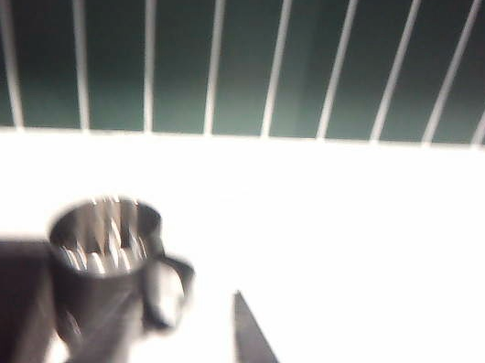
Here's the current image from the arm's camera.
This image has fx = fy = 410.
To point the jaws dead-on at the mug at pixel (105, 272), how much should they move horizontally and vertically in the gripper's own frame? It's 7.4 centimetres to the left and 14.0 centimetres down.
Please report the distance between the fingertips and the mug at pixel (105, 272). 20.5 centimetres in a straight line.
